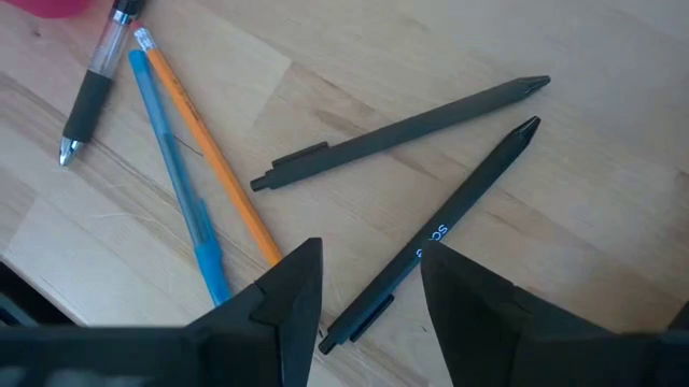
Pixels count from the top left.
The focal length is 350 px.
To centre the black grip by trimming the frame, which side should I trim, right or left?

right

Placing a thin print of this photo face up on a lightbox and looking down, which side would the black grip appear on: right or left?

left

